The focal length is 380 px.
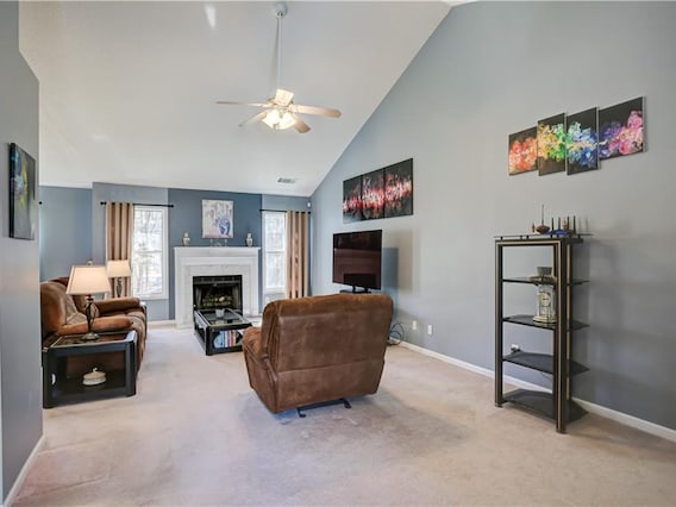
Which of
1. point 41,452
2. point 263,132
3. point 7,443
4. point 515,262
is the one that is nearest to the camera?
point 7,443

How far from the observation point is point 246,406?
3.29 metres

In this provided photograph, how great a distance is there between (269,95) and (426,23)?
7.01 feet

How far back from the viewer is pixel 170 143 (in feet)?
18.9

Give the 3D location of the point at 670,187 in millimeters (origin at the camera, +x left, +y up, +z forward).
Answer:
(-2362, 469, 2610)

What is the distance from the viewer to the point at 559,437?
267 centimetres

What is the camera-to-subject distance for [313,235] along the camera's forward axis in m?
8.05

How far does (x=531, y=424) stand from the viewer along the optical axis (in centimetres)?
287

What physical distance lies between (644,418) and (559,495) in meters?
1.29

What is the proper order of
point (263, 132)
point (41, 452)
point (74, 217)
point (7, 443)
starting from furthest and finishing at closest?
point (74, 217)
point (263, 132)
point (41, 452)
point (7, 443)

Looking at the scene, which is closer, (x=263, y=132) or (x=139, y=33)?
(x=139, y=33)

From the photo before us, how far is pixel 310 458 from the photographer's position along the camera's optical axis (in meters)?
2.44

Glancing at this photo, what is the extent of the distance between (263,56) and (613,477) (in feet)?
16.3

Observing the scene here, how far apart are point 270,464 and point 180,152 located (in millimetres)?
5088

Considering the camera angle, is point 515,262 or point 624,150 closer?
point 624,150

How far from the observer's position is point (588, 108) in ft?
10.1

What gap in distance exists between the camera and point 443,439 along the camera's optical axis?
2.65 meters

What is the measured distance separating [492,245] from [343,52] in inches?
115

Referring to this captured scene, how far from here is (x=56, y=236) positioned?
7.04 metres

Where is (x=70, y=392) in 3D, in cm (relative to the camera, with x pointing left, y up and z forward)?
(234, -122, 344)

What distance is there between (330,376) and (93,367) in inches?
100

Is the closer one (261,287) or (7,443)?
(7,443)

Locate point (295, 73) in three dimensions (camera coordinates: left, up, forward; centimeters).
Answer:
(52, 226, 480)
